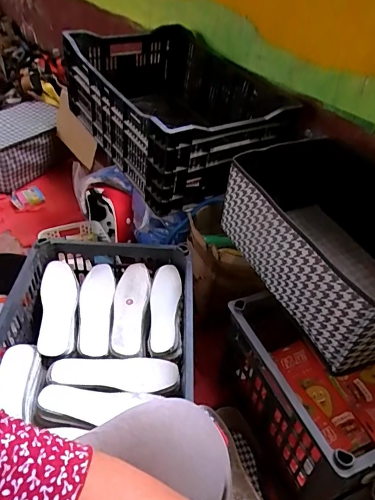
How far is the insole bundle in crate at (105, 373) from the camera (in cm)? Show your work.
Endpoints: (47, 371), (180, 377)
Actual span ≈ 23.7 cm
Apparent span = √((180 - 47)² + (377 - 371)²) = 133 px
Focal length ≈ 390 px
Distance from the camera = focal length × actual span / apparent span = 390 × 23.7 / 133 = 69.5 cm
